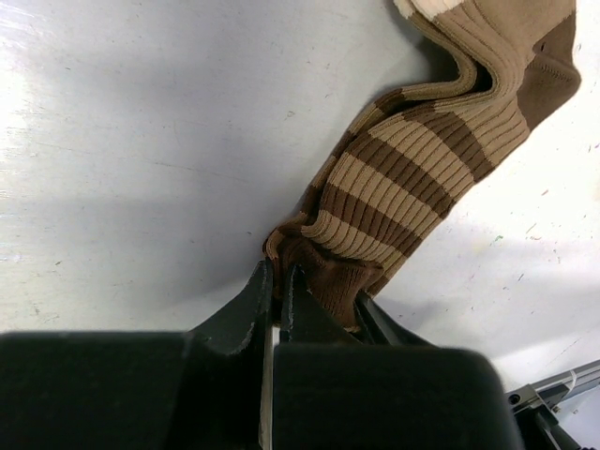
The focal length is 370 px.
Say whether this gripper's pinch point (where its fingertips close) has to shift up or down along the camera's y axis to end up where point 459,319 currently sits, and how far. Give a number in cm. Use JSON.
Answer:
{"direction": "down", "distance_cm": 5.1}

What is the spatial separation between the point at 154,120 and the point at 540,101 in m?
0.16

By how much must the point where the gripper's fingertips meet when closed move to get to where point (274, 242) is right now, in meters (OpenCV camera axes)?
(-0.004, -0.012, 0.001)

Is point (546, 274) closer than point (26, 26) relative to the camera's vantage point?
No

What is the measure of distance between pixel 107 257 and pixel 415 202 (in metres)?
0.13

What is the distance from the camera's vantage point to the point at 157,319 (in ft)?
0.49

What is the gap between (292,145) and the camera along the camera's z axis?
0.440ft

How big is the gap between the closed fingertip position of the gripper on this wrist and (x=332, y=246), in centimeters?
2.5

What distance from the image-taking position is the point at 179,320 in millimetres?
156

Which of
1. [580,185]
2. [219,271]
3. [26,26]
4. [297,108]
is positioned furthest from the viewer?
[580,185]

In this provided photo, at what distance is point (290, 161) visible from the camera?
5.40 inches

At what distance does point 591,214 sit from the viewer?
271 millimetres

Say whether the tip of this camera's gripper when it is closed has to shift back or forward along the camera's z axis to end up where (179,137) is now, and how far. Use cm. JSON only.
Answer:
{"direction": "back", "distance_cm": 3.4}

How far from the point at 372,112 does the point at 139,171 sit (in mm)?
86

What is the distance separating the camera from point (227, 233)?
143 mm

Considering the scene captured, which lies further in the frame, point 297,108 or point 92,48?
point 297,108

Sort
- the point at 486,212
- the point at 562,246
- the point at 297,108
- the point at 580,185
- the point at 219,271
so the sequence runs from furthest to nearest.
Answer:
the point at 562,246 → the point at 580,185 → the point at 486,212 → the point at 219,271 → the point at 297,108

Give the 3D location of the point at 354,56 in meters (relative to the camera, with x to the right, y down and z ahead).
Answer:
(0.019, -0.059, 0.126)

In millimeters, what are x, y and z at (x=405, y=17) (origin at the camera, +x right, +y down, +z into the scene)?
(36, -71, 123)

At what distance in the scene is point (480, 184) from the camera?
0.639 ft

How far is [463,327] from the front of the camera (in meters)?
0.28

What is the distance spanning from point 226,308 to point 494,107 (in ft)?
0.43

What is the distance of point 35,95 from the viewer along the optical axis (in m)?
0.09

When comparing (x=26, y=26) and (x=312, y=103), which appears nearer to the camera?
(x=26, y=26)

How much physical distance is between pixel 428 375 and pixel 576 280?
1.274 feet

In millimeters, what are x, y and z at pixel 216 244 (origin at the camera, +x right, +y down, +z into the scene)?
(-32, 7, 143)

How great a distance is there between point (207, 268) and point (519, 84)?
5.72 inches
